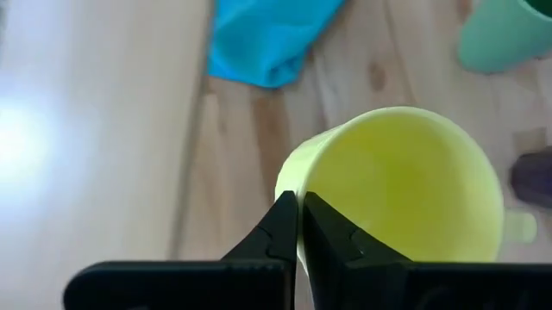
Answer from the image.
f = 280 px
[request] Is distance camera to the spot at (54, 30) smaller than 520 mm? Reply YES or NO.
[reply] YES
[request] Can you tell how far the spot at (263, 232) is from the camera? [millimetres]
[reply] 71 mm
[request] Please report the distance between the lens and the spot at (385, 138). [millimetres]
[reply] 138 mm
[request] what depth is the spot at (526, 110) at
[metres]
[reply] 0.299 m
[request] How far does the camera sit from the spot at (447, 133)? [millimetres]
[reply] 119 mm
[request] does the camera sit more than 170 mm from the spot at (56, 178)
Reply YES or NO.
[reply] YES
